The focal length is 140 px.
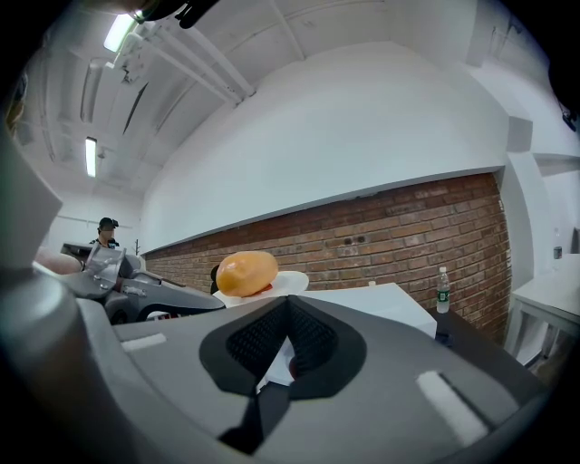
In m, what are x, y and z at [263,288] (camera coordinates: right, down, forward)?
(-0.038, 0.085, 0.188)

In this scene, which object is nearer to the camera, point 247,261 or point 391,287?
point 247,261

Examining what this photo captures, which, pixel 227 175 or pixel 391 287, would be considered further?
pixel 227 175

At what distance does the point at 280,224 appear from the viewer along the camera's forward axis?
90.5cm

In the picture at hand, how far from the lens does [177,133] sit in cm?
154.0

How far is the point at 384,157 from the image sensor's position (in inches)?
21.60

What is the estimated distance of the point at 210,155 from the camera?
1.189m

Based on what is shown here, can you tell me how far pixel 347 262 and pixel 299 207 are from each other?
1.318 ft

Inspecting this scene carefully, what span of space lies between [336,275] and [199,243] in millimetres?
1361

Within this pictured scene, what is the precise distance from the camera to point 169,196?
62.90 inches

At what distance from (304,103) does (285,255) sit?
1.089 m

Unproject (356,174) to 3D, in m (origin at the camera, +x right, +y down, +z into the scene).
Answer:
(0.327, -0.272, 0.604)

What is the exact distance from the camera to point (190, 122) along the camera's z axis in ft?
4.749

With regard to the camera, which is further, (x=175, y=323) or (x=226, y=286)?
(x=226, y=286)

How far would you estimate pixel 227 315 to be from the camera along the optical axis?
0.231ft

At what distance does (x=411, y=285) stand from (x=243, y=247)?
1.118 metres

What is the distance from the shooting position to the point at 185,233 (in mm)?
1234

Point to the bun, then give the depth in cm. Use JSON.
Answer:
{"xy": [246, 271], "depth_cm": 17.1}
